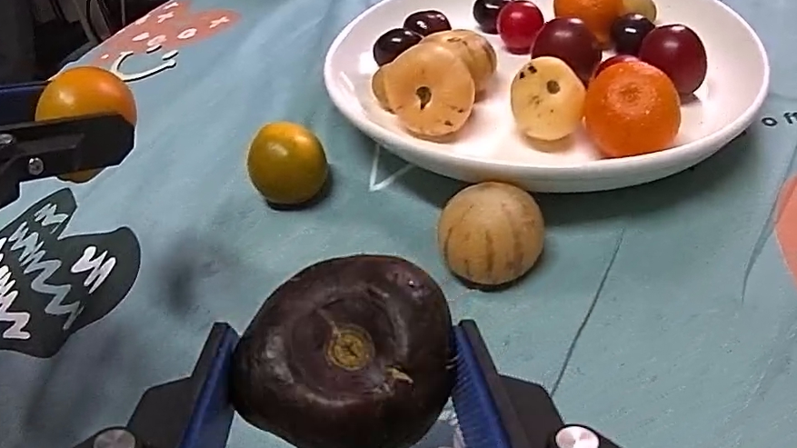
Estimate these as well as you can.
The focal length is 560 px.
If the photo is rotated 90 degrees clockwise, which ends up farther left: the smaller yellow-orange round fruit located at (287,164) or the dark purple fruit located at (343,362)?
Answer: the dark purple fruit
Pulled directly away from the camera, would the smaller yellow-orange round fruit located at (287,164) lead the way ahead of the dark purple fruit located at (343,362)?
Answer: yes
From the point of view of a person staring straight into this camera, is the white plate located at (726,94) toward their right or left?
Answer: left
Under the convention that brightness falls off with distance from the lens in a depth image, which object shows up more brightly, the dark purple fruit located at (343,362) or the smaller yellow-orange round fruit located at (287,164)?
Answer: the dark purple fruit
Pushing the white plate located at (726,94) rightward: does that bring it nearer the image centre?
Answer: no
